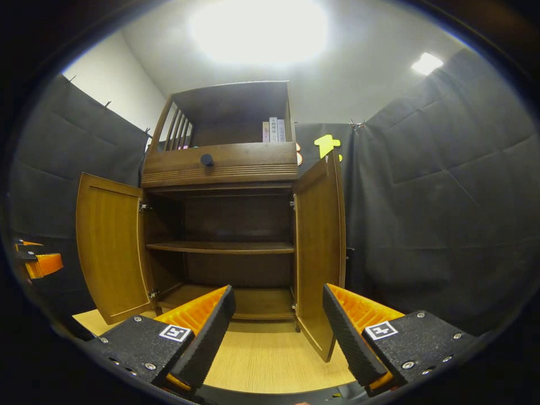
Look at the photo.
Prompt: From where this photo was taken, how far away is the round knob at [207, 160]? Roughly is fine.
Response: Looks like 40 centimetres.

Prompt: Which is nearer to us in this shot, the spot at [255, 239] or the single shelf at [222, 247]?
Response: The single shelf at [222, 247] is nearer.

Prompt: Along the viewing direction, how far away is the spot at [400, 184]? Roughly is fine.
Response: Estimated at 65 centimetres.

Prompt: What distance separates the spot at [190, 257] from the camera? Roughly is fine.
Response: The spot at [190, 257] sits about 63 centimetres away.

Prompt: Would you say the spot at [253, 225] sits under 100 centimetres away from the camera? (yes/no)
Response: yes

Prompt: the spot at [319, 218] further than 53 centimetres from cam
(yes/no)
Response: no

